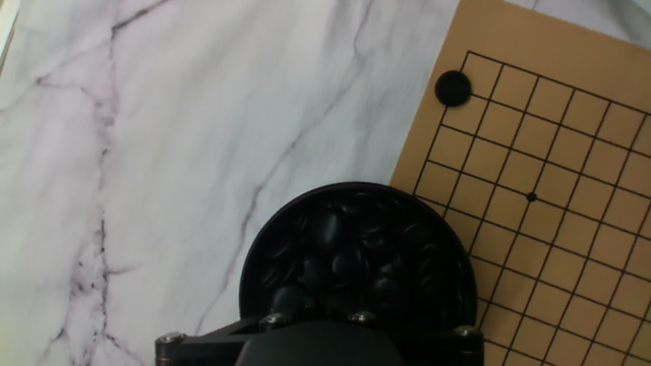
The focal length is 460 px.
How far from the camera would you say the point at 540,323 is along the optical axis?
0.287 meters

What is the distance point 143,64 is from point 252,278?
153 mm

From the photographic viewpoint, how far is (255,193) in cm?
29.2

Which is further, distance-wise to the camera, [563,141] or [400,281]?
[563,141]

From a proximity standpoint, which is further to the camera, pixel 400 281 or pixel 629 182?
pixel 629 182

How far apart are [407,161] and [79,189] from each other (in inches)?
8.30

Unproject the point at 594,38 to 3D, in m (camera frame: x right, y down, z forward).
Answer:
(0.159, -0.084, 0.276)

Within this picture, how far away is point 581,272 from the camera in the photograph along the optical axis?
0.284 metres

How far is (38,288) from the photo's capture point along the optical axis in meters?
0.302

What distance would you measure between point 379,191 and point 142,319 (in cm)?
17.8

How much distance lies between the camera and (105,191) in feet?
0.975

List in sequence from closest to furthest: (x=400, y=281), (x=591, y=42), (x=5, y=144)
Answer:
(x=400, y=281) → (x=591, y=42) → (x=5, y=144)

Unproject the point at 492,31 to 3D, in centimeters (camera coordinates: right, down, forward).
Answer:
(10.0, -9.0, 28.0)

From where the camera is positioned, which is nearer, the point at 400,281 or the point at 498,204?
the point at 400,281

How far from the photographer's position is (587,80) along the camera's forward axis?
0.912ft

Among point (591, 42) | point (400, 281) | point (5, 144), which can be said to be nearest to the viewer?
point (400, 281)

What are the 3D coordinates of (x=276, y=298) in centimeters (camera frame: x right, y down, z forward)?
(-2.9, 6.5, 25.1)

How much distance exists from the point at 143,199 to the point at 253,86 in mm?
101

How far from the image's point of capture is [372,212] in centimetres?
25.1

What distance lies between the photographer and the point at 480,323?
0.289 meters

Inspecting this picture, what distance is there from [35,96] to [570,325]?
368 mm

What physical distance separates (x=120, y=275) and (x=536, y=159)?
273mm

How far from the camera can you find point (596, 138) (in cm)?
28.0
